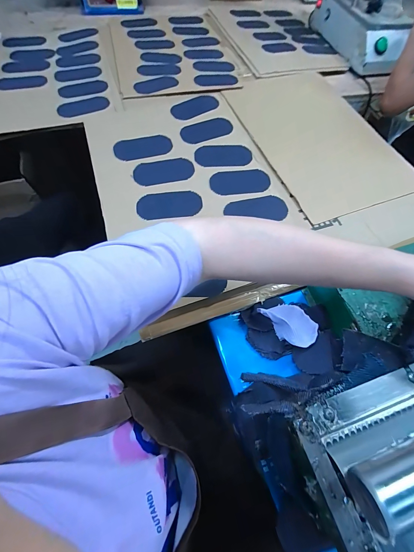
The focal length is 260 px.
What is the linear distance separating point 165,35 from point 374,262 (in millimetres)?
1072

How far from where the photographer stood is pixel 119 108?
2.146 feet

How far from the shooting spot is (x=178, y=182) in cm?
55.5

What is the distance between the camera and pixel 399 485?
0.17 metres

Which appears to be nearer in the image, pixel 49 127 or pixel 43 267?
pixel 43 267

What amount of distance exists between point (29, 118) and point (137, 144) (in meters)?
0.28

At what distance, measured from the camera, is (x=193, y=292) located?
448 mm

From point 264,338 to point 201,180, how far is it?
357 millimetres

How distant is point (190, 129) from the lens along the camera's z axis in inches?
24.65

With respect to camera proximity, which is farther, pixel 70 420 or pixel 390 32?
pixel 390 32

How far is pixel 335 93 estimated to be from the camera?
83.3 cm

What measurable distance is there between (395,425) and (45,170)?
1060mm

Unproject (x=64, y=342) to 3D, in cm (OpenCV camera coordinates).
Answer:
(-10.0, 4.6, 18.7)

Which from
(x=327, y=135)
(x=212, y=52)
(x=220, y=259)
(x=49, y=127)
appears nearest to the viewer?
(x=220, y=259)

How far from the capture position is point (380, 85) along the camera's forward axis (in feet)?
2.75

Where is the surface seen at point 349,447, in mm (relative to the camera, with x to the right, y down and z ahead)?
(124, 147, 221)

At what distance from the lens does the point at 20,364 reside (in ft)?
0.53

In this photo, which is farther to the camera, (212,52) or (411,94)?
(212,52)

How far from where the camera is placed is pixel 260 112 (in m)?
0.78

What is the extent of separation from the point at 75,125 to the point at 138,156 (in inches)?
9.52

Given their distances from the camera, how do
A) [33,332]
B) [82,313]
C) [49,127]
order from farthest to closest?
1. [49,127]
2. [82,313]
3. [33,332]

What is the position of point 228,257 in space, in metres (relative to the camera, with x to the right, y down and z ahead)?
(0.023, -0.020, 0.261)

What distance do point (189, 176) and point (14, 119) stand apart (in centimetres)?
47.0
